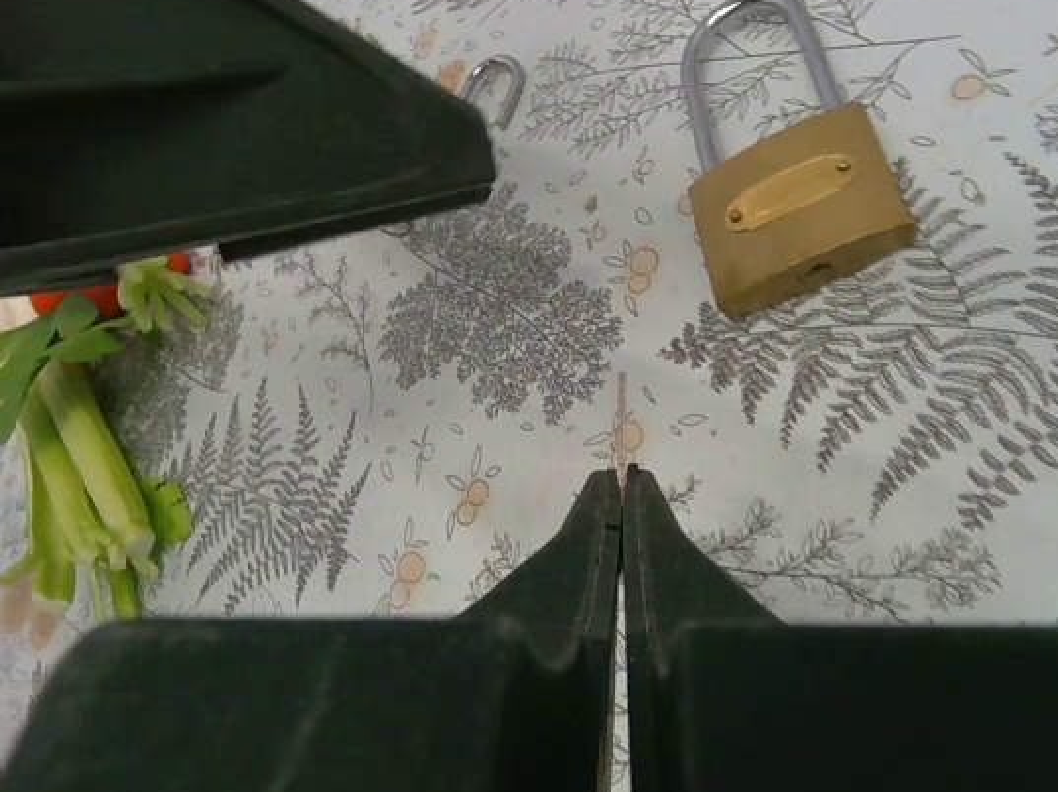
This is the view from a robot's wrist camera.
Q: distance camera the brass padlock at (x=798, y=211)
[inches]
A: 8.4 inches
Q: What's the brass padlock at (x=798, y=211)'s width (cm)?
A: 4.8 centimetres
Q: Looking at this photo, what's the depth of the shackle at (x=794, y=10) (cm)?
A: 24.2 centimetres
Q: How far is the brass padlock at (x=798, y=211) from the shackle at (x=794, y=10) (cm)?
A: 7.7 centimetres
